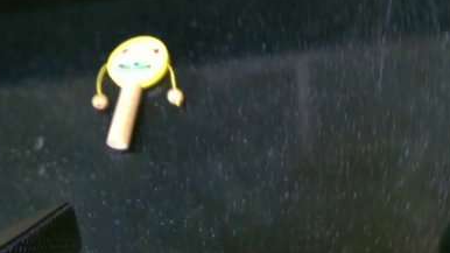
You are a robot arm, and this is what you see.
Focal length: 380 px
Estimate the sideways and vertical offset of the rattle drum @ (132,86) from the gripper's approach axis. 104 millimetres left, 62 millimetres down
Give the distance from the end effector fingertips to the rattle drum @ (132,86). 228 millimetres
